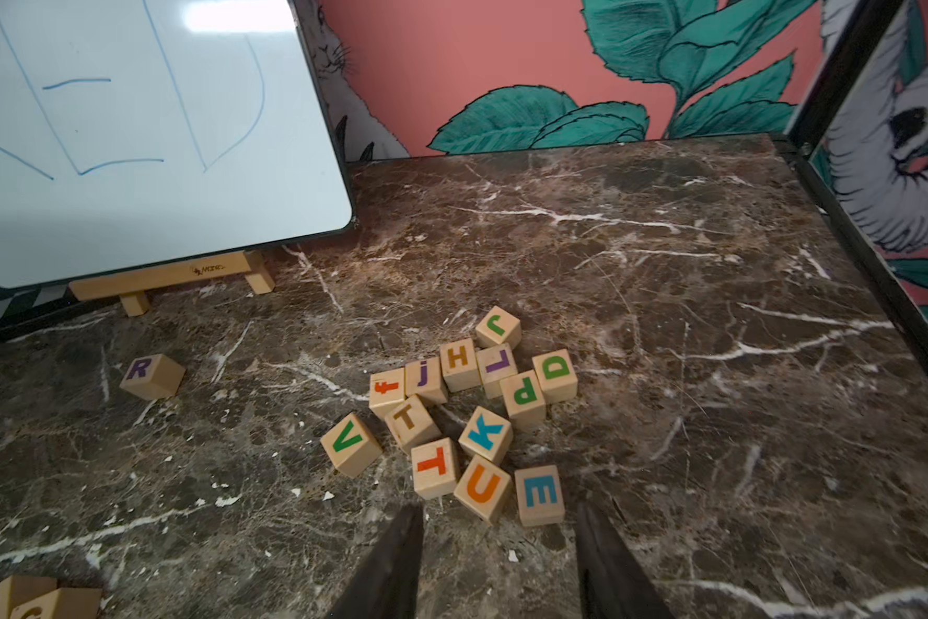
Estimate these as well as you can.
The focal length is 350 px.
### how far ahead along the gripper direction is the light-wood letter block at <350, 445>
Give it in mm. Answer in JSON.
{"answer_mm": 134}

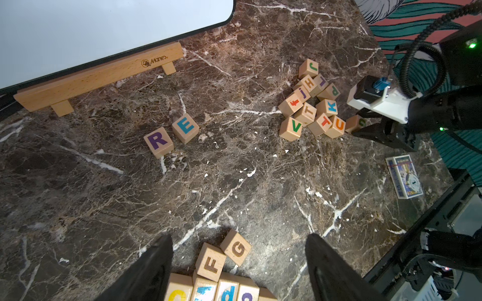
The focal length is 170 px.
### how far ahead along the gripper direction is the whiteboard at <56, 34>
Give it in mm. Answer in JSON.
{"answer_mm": 147}

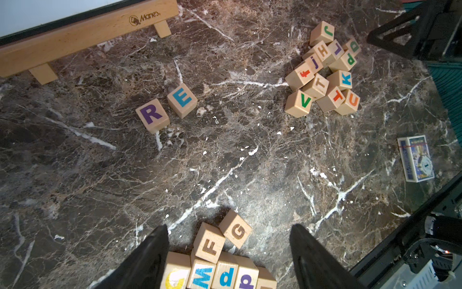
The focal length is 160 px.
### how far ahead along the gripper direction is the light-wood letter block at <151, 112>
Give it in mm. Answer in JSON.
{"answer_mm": 132}

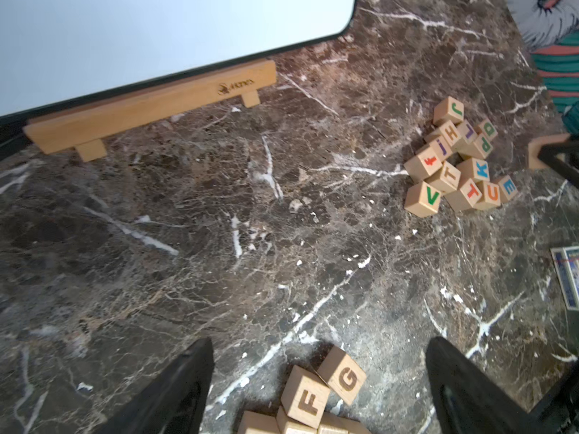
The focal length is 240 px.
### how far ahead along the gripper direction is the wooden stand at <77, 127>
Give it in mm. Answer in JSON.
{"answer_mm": 118}

